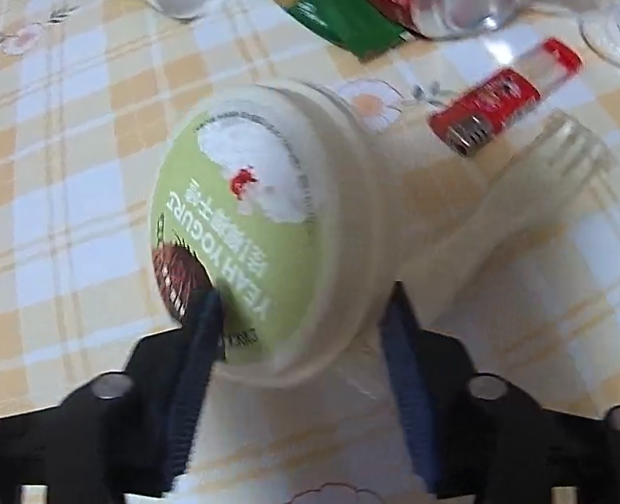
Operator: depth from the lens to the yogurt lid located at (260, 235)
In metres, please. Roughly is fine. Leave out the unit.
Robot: 0.11
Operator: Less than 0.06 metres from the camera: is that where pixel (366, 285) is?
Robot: No
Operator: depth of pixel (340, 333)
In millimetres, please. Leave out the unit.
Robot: 112
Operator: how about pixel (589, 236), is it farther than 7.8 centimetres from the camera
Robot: Yes
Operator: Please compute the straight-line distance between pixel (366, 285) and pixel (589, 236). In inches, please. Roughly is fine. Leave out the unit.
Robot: 4
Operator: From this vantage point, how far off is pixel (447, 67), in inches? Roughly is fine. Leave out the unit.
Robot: 8
